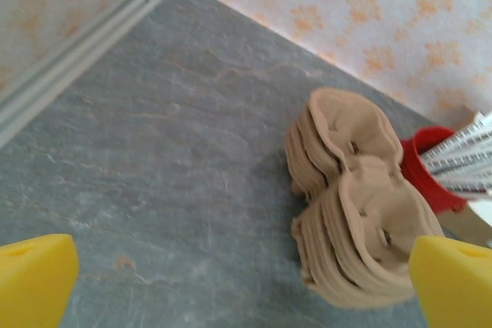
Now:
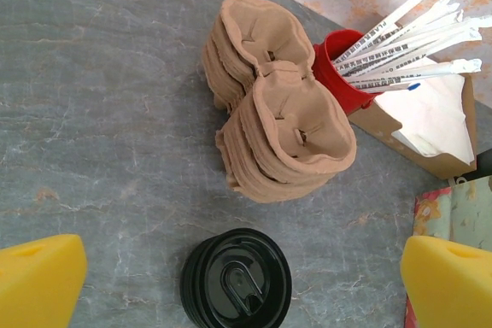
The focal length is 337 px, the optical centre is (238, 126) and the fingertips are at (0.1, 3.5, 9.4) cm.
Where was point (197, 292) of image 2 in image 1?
out of view
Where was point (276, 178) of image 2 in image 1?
[358, 283]
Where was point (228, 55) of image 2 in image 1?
[313, 145]
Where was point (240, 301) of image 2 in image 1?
out of view
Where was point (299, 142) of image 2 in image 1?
[383, 244]
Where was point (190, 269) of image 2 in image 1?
out of view
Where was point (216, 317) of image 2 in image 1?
out of view
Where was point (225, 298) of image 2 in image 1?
out of view
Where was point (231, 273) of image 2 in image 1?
out of view
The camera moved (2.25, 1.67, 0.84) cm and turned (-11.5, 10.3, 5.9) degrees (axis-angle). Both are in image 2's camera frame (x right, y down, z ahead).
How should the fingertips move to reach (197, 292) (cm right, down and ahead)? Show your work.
Match in image 1: out of view, so can't triangulate
Estimated depth ~ 27.0 cm
Right of the camera = (x - centre x) * depth / focal length = (197 - 238) * 27.0 / 337 = -3.3 cm
Down from the camera = (y - centre y) * depth / focal length = (292 - 126) * 27.0 / 337 = 13.3 cm
From the fingertips = (right, down, depth) - fingertips = (-3.3, 13.3, 27.0) - (0.1, 3.5, 9.4) = (-3.4, 9.8, 17.6) cm
Between the fingers? no
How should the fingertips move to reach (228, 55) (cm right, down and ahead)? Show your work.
Match in image 1: (313, 145)
Lens distortion: small
With the camera's turn undone = (313, 145) rotated by (11.5, -10.3, -5.9) degrees = (250, 73)
Parallax in x = 250 - 228 = 22 px
Pixels from centre = 250 - 238 = 12 px
Depth = (focal length * move right - pixels from centre * move ahead) / parallax = (337 * 2.25 - 12 * 0.84) / 22 = (758.25 - 10.08) / 22 = 748.17 / 22 = 34.0 cm
Right of the camera = (x - centre x) * depth / focal length = (228 - 238) * 34.0 / 337 = -1.0 cm
Down from the camera = (y - centre y) * depth / focal length = (55 - 126) * 34.0 / 337 = -7.2 cm
From the fingertips = (right, down, depth) - fingertips = (-1.0, -7.2, 34.0) - (0.1, 3.5, 9.4) = (-1.1, -10.7, 24.6) cm
Between the fingers? no
